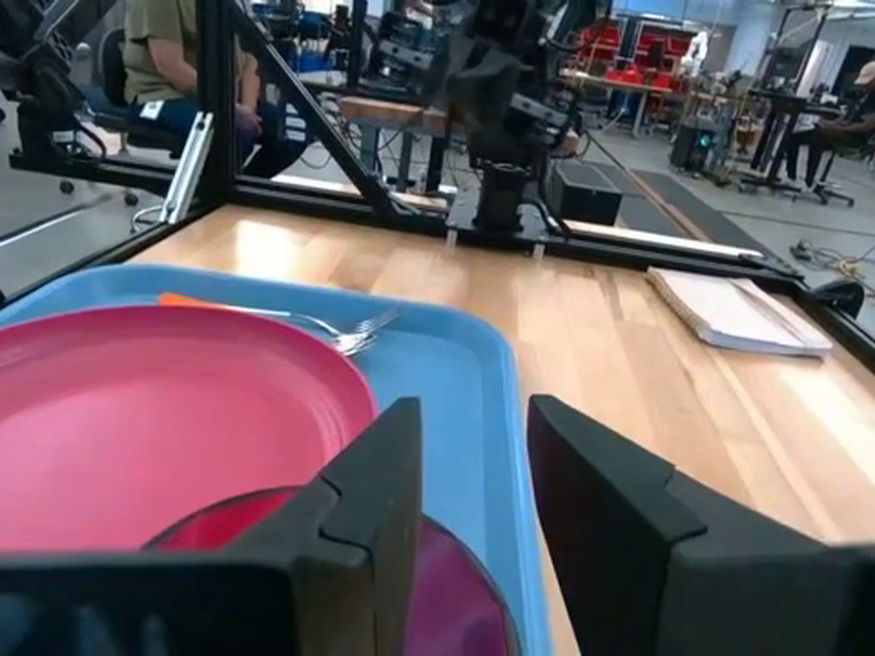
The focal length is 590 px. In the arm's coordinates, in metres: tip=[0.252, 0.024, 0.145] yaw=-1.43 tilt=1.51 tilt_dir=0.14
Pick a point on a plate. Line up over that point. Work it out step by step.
Plate: pixel (55, 436)
Spot straight below the gripper: (448, 605)
Offset right in the picture: about -0.192 m
Offset up in the picture: about 0.165 m
Picture right, in the arm's axes = (cos(yaw), sin(yaw)) = (cos(-1.43), sin(-1.43)) = (0.140, -0.990)
Picture up, in the arm's axes = (-sin(yaw), cos(yaw)) = (0.990, 0.140)
Move = offset right * picture right + offset up * picture up = -0.192 * (0.140, -0.990) + 0.165 * (0.990, 0.140) = (0.136, 0.213) m
Target = tip + move = (0.252, 0.024) + (0.136, 0.213) = (0.388, 0.237) m
Distance to move = sqrt(0.136^2 + 0.213^2) = 0.253 m
Lined up before moving (within 0.02 m)? 0.253 >= 0.02, so no
